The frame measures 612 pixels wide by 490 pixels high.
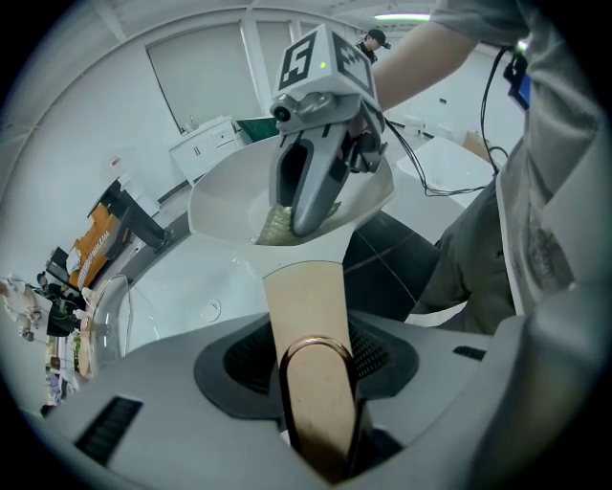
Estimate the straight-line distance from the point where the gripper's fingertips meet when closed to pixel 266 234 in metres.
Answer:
0.075

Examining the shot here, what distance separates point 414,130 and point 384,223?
4.937 metres

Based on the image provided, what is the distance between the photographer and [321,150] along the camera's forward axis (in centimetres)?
10.9

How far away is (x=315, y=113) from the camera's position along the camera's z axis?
0.336 feet

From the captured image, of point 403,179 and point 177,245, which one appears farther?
point 403,179

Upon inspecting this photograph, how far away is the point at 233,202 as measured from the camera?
0.265 meters

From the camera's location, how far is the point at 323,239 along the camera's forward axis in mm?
122

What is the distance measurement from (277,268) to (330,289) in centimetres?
4.4

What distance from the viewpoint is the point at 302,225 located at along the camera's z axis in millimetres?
123

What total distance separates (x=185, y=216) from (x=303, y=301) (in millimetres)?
404

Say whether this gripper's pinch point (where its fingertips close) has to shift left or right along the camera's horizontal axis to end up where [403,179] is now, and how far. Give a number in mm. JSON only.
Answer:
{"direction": "right", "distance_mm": 540}

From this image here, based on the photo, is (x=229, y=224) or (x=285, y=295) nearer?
(x=285, y=295)

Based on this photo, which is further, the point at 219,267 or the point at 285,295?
the point at 219,267

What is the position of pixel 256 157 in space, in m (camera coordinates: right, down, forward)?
(-0.106, -0.185, 0.283)

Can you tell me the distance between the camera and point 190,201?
171mm

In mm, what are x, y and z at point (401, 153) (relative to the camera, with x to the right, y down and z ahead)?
(1674, -1539, 2024)

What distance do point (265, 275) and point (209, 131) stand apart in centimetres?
264.3

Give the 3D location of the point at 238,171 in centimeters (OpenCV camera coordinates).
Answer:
(-13.9, -14.6, 27.1)

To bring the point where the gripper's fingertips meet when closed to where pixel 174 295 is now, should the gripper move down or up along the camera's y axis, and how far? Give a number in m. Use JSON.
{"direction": "down", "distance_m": 0.065}

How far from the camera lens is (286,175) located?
15.3 centimetres

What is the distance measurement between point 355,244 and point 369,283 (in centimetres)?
6.2

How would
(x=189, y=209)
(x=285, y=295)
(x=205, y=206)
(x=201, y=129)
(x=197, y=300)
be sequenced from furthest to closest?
(x=201, y=129)
(x=197, y=300)
(x=205, y=206)
(x=189, y=209)
(x=285, y=295)

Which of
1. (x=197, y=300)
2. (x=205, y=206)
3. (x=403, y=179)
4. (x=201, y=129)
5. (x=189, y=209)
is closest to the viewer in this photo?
(x=189, y=209)

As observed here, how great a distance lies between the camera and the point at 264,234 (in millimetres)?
127

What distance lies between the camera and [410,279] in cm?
17.0

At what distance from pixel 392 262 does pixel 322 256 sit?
13.3 centimetres

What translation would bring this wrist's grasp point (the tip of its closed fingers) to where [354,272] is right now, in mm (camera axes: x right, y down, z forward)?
(58, -12, 77)
